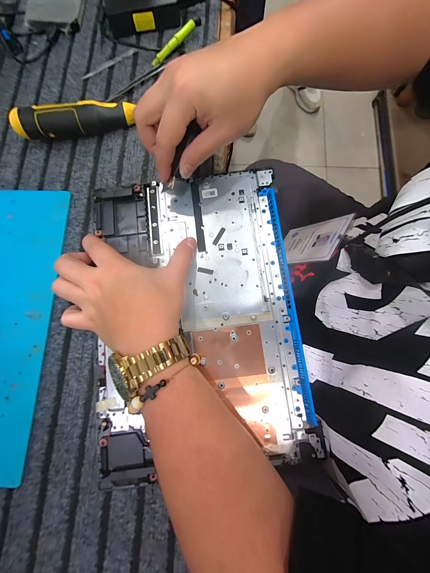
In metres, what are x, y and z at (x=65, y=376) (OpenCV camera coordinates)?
(-0.175, 0.106, 0.282)

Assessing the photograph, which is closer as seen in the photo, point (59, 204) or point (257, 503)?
point (257, 503)

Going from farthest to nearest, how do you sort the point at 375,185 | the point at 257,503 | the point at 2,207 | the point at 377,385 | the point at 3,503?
1. the point at 375,185
2. the point at 2,207
3. the point at 3,503
4. the point at 377,385
5. the point at 257,503

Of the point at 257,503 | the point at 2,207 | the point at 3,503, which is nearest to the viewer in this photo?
the point at 257,503

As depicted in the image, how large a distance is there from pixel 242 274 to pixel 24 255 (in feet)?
0.932

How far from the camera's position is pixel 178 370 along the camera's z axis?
0.207 metres

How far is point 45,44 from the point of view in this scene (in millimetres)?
377

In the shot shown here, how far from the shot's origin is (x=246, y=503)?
183 millimetres

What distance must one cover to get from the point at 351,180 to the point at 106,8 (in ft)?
3.896

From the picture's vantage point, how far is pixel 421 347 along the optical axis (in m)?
0.192

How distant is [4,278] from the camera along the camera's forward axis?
304 mm

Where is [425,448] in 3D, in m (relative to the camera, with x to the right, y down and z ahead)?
(0.147, 0.113, 0.167)

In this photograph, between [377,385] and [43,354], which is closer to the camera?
[377,385]

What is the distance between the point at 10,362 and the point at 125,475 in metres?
0.187

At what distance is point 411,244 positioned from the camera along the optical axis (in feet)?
0.725

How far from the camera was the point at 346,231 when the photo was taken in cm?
35.6

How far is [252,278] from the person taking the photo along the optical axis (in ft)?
0.963

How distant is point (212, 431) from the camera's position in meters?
0.195

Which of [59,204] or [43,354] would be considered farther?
[59,204]

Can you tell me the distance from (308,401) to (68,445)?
26.9 cm

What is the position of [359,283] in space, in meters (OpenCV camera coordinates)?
(0.167, -0.003, 0.277)

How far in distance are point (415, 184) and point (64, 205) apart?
16.71 inches

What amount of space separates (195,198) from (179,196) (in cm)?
2.2
